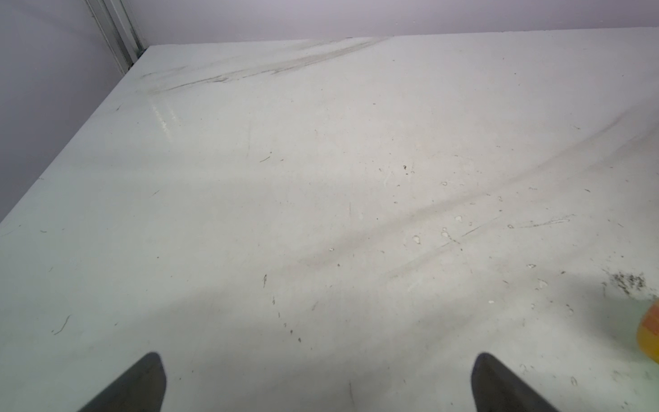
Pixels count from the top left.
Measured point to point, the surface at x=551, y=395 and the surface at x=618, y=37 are 40 centimeters apart.
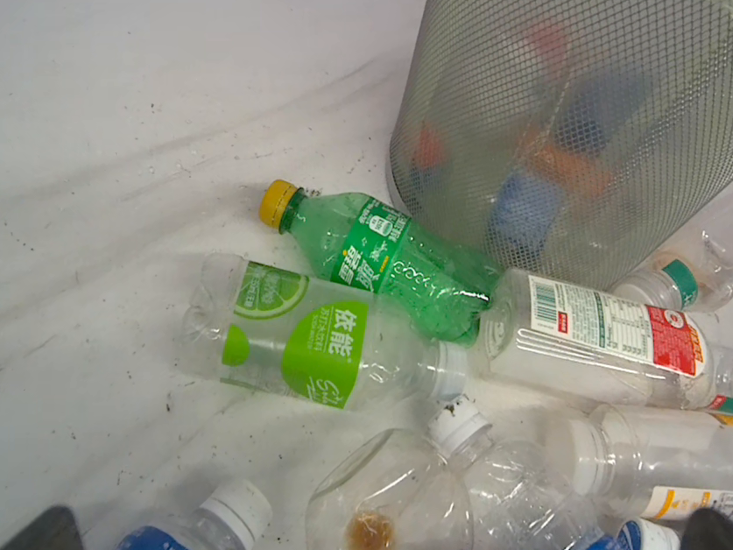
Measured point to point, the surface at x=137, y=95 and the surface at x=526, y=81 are 31 centimeters apart.
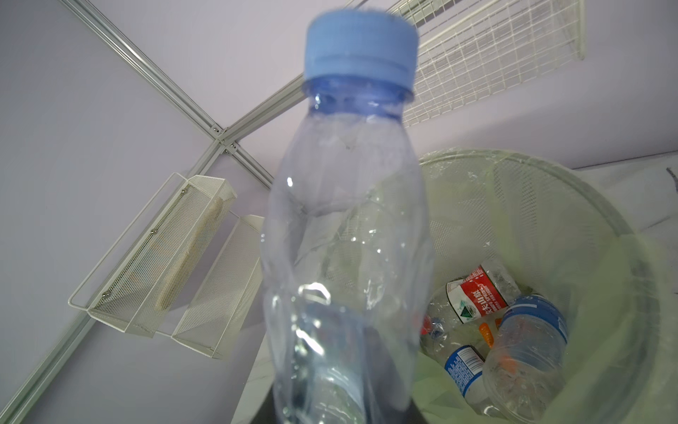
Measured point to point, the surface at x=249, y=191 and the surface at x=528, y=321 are 74 centimeters apart.
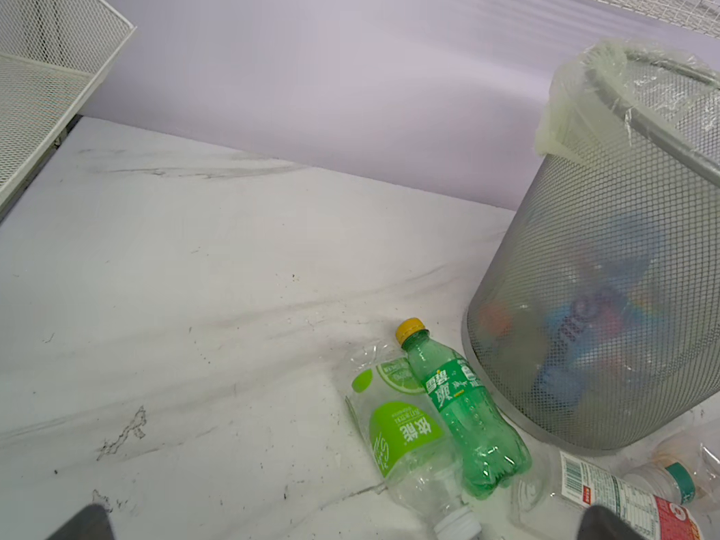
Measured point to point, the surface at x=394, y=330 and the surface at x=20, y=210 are 41 centimeters apart.
